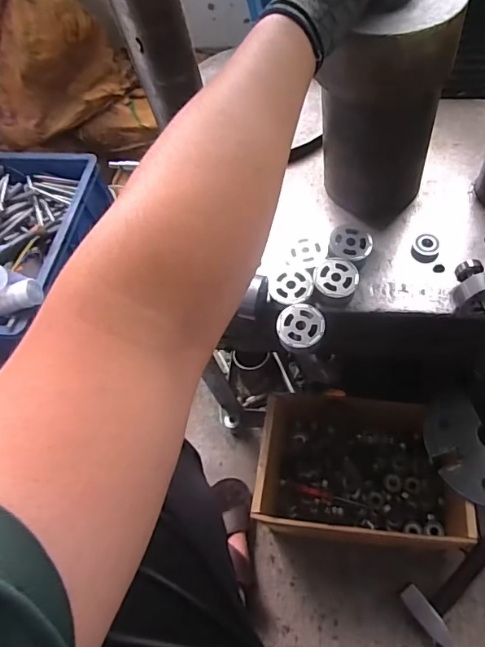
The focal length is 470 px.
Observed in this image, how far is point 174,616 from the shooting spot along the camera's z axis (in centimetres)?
45.1

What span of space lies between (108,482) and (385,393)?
2.178ft

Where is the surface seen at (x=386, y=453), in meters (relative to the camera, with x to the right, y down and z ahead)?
(0.258, 0.227, 0.811)

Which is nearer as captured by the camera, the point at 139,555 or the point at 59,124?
the point at 139,555

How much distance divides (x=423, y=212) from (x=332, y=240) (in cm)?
14.0

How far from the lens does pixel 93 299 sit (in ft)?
0.730

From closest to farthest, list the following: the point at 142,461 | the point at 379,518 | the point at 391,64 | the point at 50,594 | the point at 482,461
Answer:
the point at 50,594, the point at 142,461, the point at 391,64, the point at 482,461, the point at 379,518

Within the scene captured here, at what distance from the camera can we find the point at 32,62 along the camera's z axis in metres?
0.961

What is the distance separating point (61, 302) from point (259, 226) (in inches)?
4.56

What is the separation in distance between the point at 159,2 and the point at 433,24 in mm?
245

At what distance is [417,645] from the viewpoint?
74.1 centimetres

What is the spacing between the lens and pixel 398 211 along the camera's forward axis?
576 mm

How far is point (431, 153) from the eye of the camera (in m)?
0.619

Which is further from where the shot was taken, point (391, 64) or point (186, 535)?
point (186, 535)

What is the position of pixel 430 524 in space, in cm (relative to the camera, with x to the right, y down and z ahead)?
(31.2, 32.7, 75.1)

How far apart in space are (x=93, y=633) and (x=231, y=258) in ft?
0.584

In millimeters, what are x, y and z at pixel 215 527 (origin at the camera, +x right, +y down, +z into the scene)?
(-24, 213, 514)

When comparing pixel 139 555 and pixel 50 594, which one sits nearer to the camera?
pixel 50 594

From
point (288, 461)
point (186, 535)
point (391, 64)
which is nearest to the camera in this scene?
point (391, 64)

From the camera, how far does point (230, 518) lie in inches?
33.61

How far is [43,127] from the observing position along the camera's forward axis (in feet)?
3.502

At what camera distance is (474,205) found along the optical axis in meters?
0.572

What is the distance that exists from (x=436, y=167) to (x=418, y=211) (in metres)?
0.085
